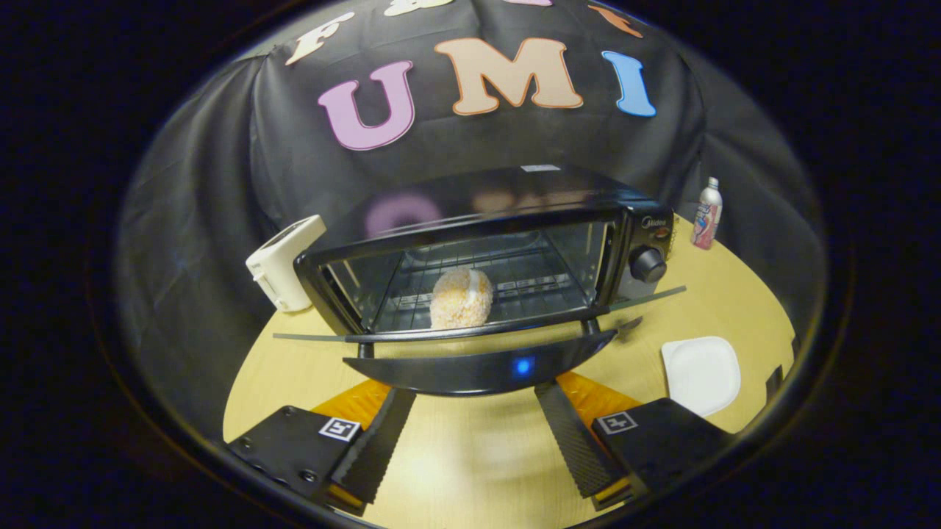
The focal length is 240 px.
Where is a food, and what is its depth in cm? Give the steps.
Pixel: (460, 298)
Endpoints: (431, 299), (492, 295)
Apparent span = sqrt((492 - 431)**2 + (299 - 295)**2) = 61 px
Real span ~ 5.5 cm
Depth = focal length * real span / apparent span = 240 * 5.5 / 61 = 21.6 cm
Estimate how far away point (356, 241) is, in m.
0.17
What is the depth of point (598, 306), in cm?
21.7
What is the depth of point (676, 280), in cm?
34.3
